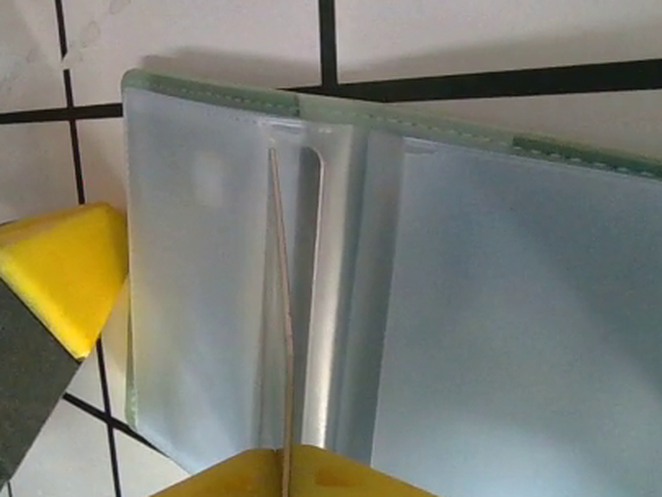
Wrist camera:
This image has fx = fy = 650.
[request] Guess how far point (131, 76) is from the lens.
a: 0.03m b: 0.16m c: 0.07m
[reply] b: 0.16m
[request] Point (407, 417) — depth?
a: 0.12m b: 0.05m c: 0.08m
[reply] a: 0.12m
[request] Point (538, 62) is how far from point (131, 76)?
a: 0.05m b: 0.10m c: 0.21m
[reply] b: 0.10m
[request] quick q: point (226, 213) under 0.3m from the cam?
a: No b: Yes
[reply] b: Yes
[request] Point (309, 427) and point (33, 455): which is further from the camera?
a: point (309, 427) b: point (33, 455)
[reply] b: point (33, 455)
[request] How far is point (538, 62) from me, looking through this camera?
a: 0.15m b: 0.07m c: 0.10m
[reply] c: 0.10m
